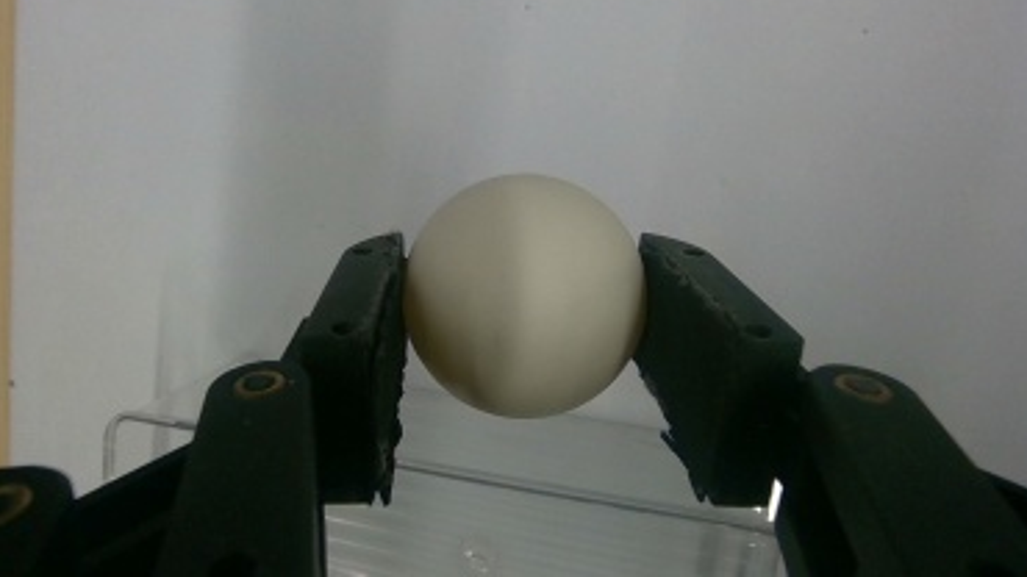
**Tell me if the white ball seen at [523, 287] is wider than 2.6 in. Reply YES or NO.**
NO

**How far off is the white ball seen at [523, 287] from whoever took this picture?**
3.1 in

